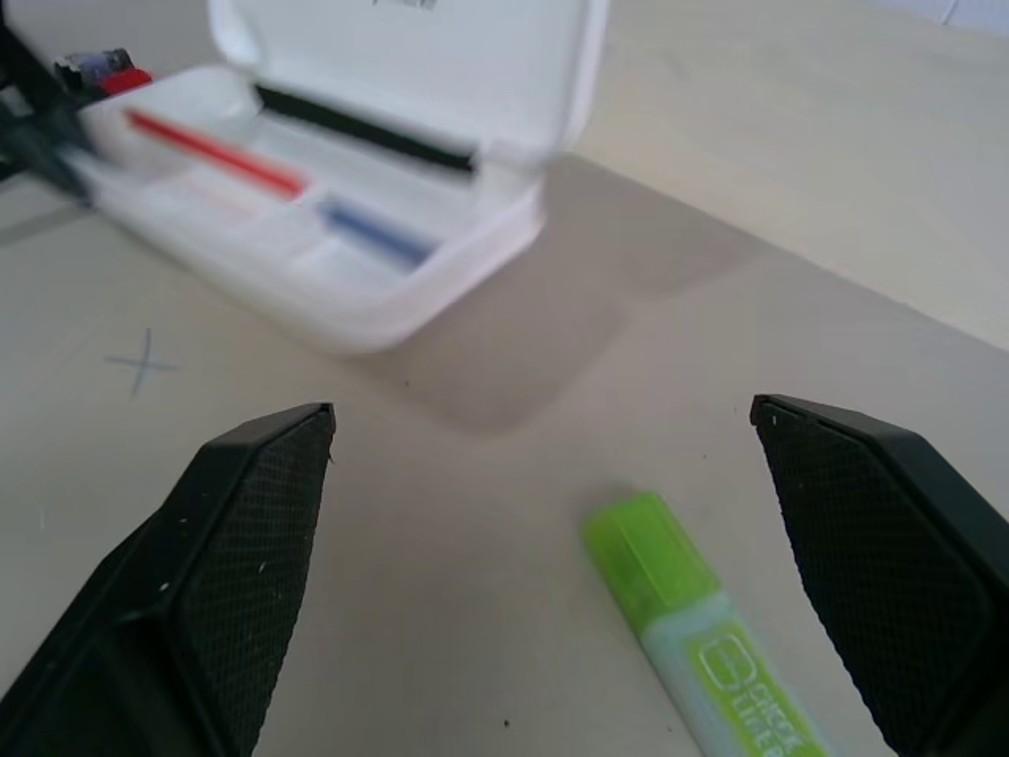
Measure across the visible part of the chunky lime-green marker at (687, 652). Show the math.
True size ≈ 2.5 cm
Edges: (658, 672), (739, 618)
Apparent size = √((739 - 658)² + (672 - 618)²) = 97 px
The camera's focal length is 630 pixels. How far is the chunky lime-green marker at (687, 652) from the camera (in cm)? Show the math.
Distance = focal length × true size / apparent size = 630 × 2.5 / 97 = 16.2 cm
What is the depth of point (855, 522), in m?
0.075
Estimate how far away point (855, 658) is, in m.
0.074
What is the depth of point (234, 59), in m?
0.290
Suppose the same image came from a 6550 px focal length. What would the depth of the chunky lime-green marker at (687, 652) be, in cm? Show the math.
Distance = focal length × true size / apparent size = 6550 × 2.5 / 97 = 168.8 cm
